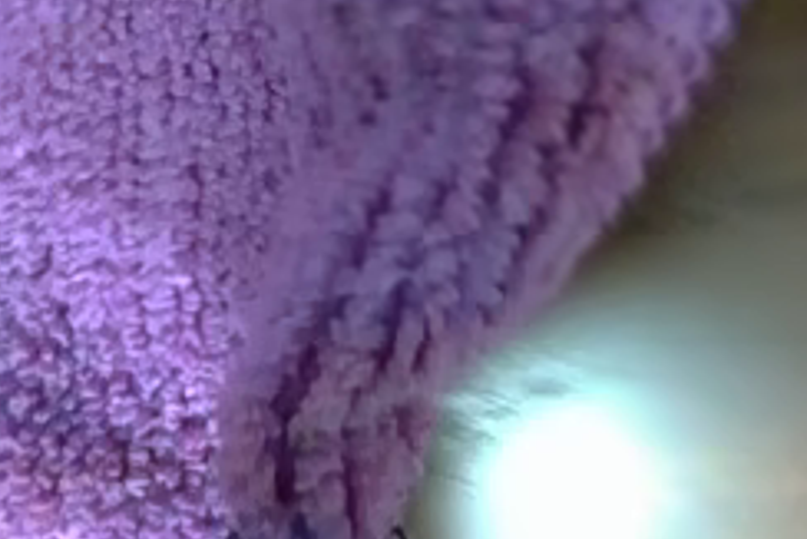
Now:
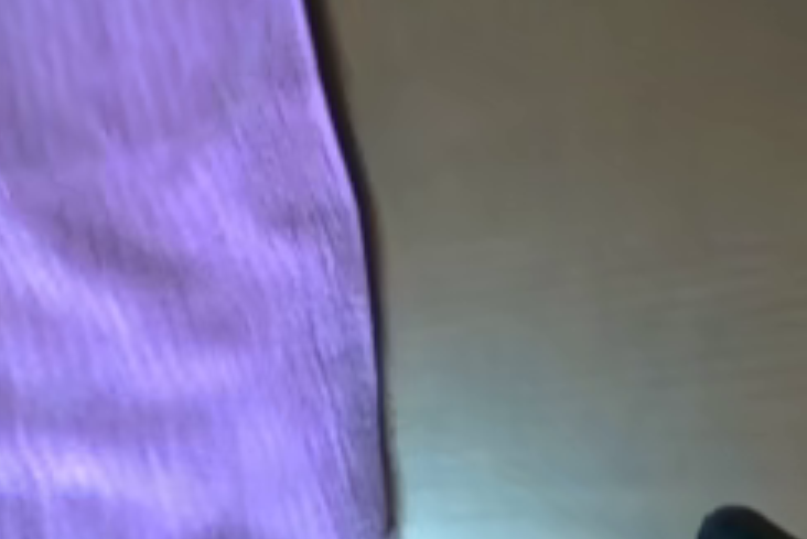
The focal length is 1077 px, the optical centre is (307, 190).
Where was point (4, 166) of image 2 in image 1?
out of view
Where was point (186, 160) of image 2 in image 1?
out of view
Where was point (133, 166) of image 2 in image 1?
out of view
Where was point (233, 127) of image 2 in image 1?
out of view
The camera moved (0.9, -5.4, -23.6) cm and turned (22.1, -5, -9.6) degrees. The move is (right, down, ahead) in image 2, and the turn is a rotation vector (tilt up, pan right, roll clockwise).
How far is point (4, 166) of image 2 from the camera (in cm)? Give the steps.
Match in image 1: out of view, so can't triangulate
Estimated depth ≈ 35.7 cm
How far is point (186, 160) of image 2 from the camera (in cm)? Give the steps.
Match in image 1: out of view, so can't triangulate
Estimated depth ≈ 33.3 cm
